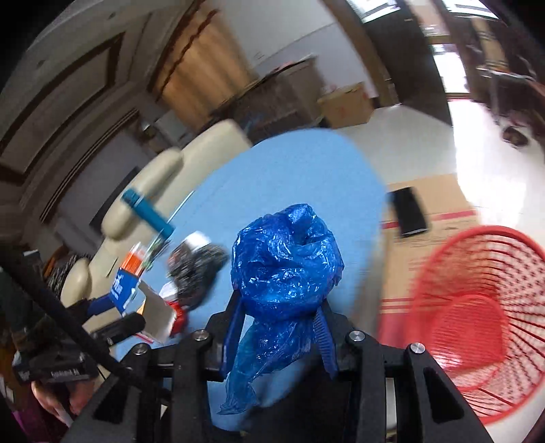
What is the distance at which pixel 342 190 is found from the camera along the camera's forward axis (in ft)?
0.952

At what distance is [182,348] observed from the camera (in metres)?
0.068

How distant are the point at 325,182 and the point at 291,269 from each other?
0.253 m

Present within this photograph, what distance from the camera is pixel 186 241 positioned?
1.293 feet

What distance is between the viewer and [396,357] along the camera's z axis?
65 millimetres

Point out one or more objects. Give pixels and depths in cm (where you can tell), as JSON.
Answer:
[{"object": "red basket", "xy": [477, 307]}, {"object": "blue plastic bag", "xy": [286, 259], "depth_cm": 11.0}]

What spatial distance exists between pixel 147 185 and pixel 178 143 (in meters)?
3.913

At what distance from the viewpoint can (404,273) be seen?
296mm

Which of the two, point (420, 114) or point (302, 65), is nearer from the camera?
point (420, 114)

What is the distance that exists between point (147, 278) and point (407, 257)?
64.8cm

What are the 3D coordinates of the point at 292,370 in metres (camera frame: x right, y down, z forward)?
(0.018, 0.140, 0.194)

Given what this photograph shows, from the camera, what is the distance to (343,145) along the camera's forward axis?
1.245 ft

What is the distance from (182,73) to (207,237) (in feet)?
12.782

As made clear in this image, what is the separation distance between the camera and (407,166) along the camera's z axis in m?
1.082

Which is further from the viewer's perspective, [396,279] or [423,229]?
[423,229]

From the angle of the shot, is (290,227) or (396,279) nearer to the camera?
(290,227)

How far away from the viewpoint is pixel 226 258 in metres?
0.342

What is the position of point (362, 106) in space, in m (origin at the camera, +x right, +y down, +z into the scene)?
(0.852, -1.316, 1.630)
